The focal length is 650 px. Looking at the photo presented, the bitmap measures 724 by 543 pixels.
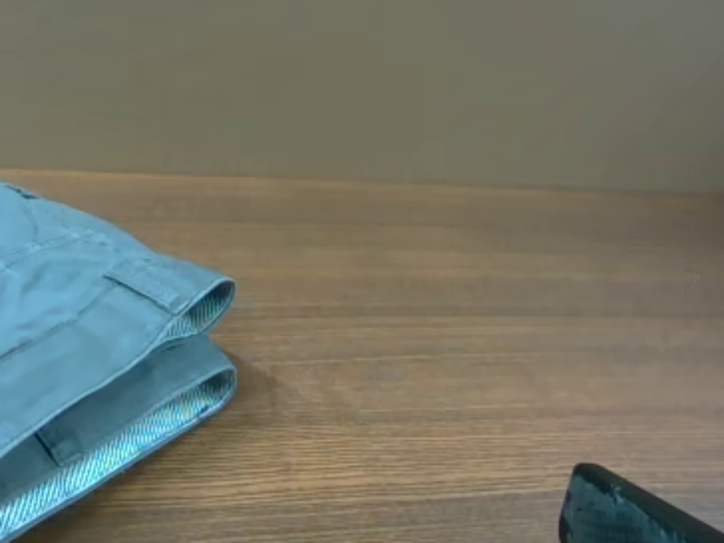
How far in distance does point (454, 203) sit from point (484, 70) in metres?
0.126

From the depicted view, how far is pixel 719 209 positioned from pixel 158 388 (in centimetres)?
66.6

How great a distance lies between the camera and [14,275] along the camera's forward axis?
0.295 metres

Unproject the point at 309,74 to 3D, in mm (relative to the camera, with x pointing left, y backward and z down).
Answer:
(49, -583, -178)

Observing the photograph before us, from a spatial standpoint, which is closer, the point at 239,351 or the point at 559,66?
the point at 239,351

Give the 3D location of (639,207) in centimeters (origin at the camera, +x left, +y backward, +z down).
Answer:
(-28.2, -72.0, -6.6)

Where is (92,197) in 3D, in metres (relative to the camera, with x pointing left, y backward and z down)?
(0.235, -0.536, -0.064)

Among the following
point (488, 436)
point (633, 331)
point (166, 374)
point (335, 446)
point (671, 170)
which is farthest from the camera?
point (671, 170)

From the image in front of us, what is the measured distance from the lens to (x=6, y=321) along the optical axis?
27.5 cm

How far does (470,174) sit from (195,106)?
288 mm

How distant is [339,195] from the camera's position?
24.52 inches

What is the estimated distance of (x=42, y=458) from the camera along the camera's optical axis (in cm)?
25.2

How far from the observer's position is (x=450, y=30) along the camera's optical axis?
1.951 feet

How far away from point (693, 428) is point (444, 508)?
0.595 ft

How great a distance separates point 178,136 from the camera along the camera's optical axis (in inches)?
22.96

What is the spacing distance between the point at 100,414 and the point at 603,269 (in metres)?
0.447

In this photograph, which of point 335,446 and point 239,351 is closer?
point 335,446

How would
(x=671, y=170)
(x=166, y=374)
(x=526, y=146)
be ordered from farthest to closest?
(x=671, y=170)
(x=526, y=146)
(x=166, y=374)

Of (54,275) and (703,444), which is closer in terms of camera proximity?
(54,275)

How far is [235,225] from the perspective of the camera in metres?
0.538

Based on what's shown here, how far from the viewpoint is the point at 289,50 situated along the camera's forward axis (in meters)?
0.566

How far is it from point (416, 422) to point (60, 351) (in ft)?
0.662

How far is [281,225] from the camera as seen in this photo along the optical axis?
55.2 centimetres
